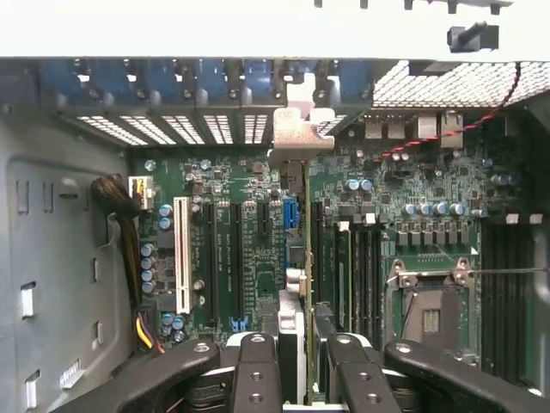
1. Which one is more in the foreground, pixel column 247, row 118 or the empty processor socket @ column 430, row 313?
Pixel column 247, row 118
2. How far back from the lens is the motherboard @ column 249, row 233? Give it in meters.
0.264 meters
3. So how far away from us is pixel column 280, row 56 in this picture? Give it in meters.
0.114 meters
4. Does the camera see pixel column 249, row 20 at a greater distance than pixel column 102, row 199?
No
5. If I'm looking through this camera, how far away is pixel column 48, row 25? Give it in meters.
0.105 meters
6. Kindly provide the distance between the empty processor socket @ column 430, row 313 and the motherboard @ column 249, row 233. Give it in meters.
0.161 meters
